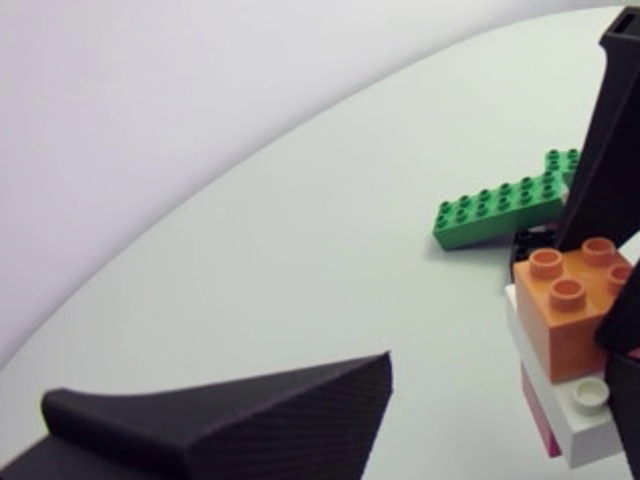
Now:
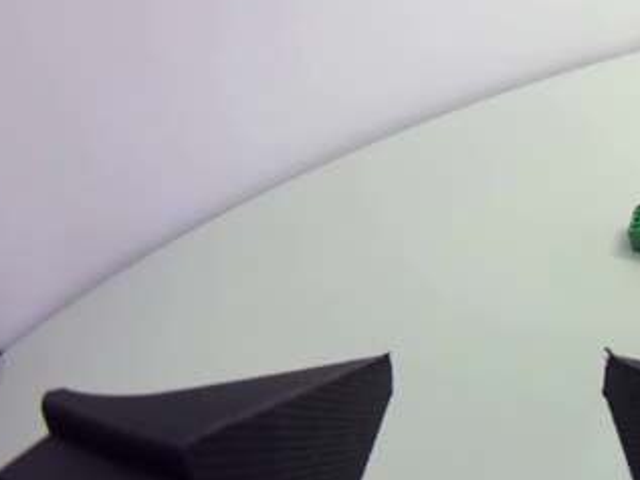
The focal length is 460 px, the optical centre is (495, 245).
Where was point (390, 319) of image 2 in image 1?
[222, 364]
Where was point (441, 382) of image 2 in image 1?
hidden
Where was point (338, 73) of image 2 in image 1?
[161, 122]
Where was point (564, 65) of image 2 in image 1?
[388, 67]
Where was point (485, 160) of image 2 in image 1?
[305, 182]
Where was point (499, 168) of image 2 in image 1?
[317, 188]
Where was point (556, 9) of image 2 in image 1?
[371, 12]
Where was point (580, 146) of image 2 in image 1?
[396, 149]
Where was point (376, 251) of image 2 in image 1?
[208, 297]
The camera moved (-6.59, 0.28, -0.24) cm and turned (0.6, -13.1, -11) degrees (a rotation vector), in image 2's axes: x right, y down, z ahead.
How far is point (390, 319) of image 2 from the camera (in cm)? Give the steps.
Same point in image 1: (222, 364)
Lens distortion: too large to triangulate
Depth by eye ≈ 32.0 cm
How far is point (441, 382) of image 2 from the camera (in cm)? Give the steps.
Same point in image 1: hidden, so can't triangulate
Depth by eye ≈ 27.2 cm
